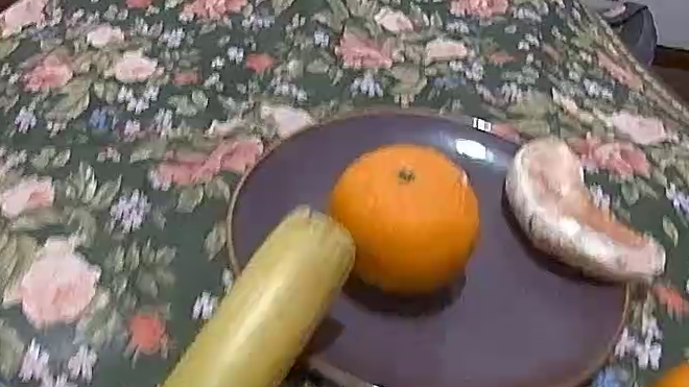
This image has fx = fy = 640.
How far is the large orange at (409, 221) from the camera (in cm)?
27.6
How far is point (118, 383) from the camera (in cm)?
24.2
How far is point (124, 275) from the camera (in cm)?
27.7
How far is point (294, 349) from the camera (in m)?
0.22
